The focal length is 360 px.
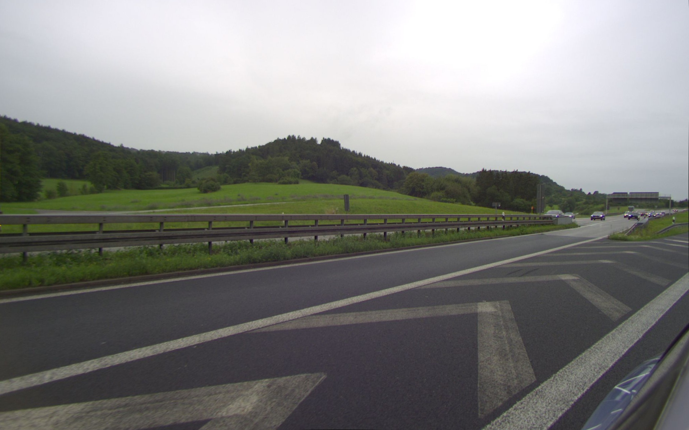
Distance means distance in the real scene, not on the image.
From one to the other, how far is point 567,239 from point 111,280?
20.3 m

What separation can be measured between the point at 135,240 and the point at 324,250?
5.35 metres

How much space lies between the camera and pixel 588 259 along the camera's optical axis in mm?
11157

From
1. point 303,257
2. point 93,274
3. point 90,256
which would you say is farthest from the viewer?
point 303,257

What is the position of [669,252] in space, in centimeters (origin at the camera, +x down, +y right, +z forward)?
(148, 1214, 1314)

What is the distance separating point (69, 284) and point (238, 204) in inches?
1167

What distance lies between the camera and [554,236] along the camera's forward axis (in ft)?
68.2

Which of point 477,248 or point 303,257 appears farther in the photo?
point 477,248

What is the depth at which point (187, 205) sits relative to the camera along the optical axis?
36.6 metres

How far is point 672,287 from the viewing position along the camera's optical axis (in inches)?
280

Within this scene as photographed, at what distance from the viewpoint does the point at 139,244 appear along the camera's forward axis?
340 inches

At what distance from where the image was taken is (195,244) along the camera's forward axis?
423 inches

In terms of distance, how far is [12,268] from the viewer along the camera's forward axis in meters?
6.72

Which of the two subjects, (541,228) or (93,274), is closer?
(93,274)

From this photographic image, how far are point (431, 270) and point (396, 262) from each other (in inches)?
56.3

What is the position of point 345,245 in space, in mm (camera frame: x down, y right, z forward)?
(1156, 199, 12231)

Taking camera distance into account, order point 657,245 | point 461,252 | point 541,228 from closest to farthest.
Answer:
point 461,252 → point 657,245 → point 541,228

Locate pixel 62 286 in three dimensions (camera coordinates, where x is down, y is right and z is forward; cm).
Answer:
(139, -528, 678)

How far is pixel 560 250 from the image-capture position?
1354 cm

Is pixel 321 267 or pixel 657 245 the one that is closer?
pixel 321 267

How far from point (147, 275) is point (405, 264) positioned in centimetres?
634

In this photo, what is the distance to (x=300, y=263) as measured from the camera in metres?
9.74

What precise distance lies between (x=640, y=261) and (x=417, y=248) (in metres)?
6.82
